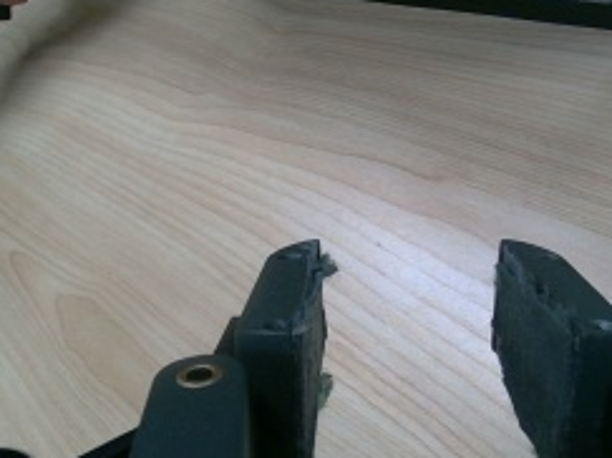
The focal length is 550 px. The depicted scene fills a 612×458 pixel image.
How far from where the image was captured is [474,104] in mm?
216

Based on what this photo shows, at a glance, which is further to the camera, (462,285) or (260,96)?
(260,96)

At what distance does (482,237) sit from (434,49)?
101 mm

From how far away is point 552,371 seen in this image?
2.90 inches

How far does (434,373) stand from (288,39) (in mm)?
200

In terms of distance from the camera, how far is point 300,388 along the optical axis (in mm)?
75

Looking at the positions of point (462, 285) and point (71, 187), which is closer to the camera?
point (462, 285)

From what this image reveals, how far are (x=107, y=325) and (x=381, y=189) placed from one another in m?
0.14

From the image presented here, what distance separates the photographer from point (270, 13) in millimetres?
317

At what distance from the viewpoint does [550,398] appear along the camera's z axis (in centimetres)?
7.4

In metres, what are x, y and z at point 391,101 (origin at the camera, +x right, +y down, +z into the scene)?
(0.038, -0.055, 0.238)

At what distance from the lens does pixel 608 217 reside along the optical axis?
0.547ft

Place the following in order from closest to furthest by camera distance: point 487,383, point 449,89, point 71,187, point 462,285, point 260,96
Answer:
point 487,383 < point 462,285 < point 449,89 < point 260,96 < point 71,187

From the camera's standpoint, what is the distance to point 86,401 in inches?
9.34

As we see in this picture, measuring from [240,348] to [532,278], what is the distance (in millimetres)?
46

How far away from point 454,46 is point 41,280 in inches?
9.18

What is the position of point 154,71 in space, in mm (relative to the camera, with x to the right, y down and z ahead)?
(-89, -94, 344)

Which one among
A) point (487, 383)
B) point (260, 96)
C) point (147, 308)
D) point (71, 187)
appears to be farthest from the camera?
point (71, 187)

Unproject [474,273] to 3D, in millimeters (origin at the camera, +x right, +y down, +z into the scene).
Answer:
(57, 15, 180)

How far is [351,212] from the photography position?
0.716 feet

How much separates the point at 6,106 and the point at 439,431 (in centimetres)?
38.9

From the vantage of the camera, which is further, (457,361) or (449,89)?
(449,89)

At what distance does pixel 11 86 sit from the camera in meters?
0.43
